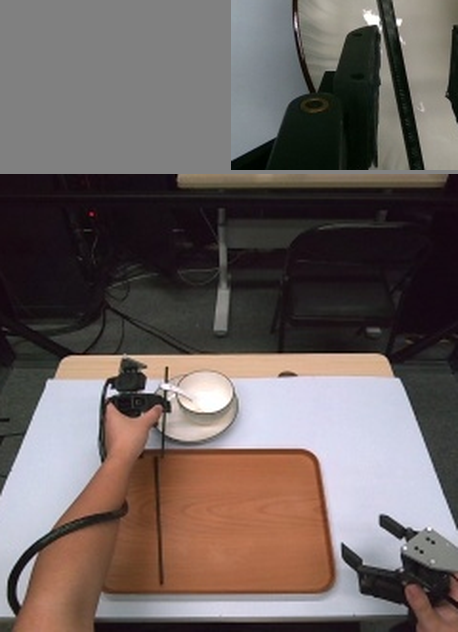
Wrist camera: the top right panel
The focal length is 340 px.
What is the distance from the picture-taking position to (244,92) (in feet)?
0.46

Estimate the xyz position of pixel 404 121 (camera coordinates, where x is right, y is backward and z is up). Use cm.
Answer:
(2.1, -11.4, -1.2)

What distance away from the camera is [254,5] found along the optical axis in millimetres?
148

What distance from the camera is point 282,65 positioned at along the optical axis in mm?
145

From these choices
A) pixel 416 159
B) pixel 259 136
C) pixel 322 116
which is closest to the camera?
pixel 322 116

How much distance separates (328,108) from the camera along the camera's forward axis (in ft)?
0.24

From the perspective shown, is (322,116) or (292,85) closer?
(322,116)

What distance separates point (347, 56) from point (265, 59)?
6.4cm

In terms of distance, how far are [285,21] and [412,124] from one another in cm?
7.3

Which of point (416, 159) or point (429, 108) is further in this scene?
point (429, 108)

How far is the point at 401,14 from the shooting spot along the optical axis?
15.3 cm

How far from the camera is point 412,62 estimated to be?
14.9cm

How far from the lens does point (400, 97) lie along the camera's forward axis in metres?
0.12

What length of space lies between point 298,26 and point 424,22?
6.5 cm

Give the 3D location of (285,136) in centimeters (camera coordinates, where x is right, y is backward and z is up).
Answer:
(-1.1, -6.7, -1.0)

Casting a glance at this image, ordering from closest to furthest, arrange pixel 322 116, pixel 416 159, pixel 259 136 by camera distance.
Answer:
pixel 322 116
pixel 416 159
pixel 259 136

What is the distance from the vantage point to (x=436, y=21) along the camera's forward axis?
0.507 feet

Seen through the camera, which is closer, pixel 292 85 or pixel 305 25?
pixel 305 25

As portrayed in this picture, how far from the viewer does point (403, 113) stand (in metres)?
0.11

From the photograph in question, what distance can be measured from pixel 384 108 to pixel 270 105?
1.84 inches

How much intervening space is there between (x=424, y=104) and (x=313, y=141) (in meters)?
0.09

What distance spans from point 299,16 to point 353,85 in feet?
0.17

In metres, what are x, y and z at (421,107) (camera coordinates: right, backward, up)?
(0.034, -0.146, -0.010)
